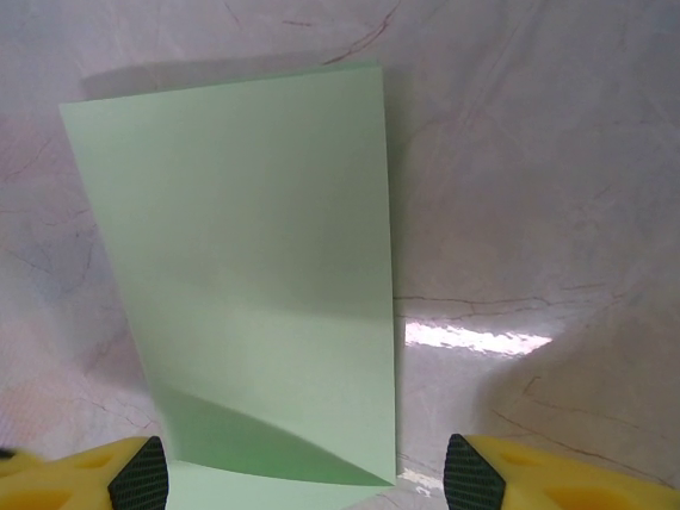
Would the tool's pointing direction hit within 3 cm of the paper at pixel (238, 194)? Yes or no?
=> no
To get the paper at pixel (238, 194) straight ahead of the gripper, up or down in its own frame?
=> up
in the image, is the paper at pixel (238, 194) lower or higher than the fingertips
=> higher
